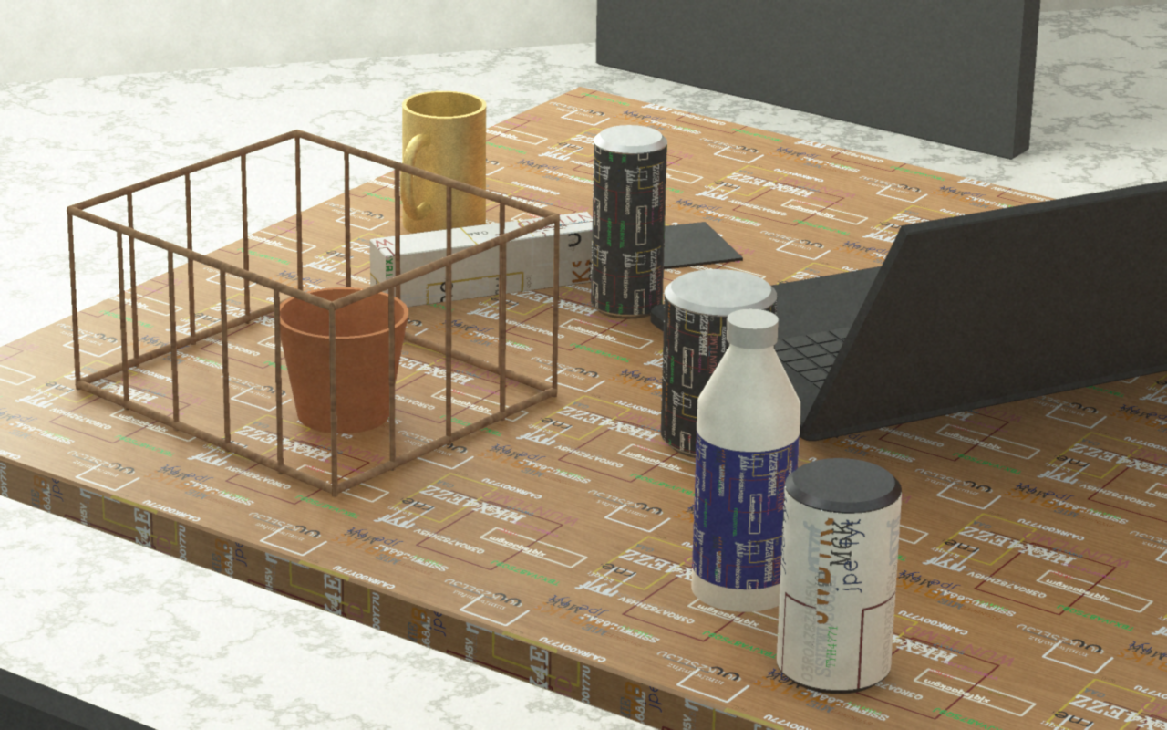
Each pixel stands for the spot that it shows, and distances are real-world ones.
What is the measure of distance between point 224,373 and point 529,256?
13.81 inches

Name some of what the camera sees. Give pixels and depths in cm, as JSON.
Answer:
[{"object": "can", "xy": [838, 575], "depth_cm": 179.6}]

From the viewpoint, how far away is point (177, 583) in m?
3.349

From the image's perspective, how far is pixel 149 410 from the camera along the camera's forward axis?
2.159 metres

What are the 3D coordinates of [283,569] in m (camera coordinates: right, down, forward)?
(-0.186, 0.127, 1.983)

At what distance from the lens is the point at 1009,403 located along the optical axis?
2209 millimetres

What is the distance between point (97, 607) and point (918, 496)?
4.695ft

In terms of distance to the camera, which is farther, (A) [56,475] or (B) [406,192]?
(B) [406,192]

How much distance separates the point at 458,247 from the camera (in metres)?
2.347

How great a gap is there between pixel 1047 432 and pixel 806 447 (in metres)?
0.168

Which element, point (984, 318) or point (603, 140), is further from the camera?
point (603, 140)

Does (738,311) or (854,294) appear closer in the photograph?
(738,311)

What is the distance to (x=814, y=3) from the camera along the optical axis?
184.91 inches

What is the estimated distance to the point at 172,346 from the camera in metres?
2.120

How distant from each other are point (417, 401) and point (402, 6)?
9.282 feet

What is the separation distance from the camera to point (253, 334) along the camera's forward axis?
2299 mm

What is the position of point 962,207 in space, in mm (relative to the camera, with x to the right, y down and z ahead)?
(304, -126, 2561)

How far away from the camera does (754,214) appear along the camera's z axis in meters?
2.538
